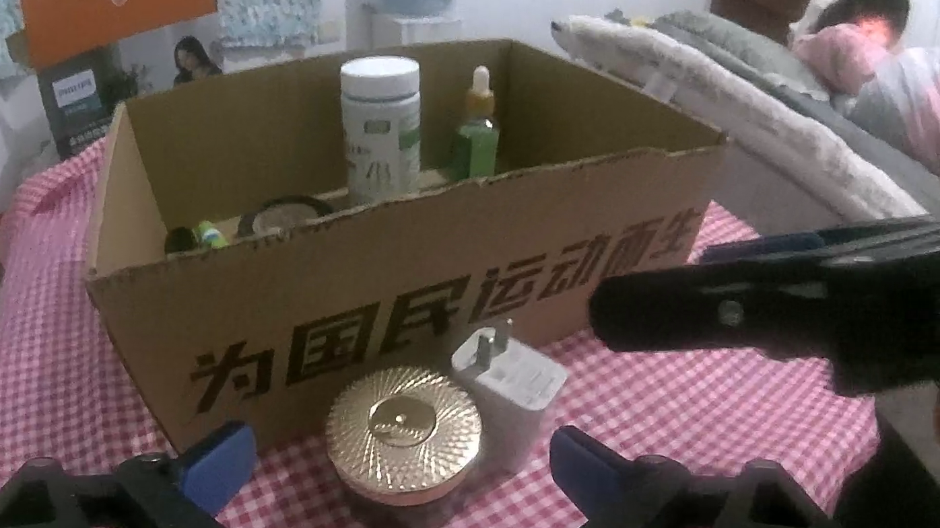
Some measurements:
How far from the cardboard box @ column 253, row 331 is the gold-lidded jar @ column 403, row 428?
1: 64 millimeters 2: 35 millimeters
1
Measured side to side, is the gold-lidded jar larger than 23 millimeters?
1: Yes 2: No
1
How far away does the pink checked cloth @ column 62, row 397 sit from the point where this was shot?
1: 161 millimeters 2: 237 millimeters
2
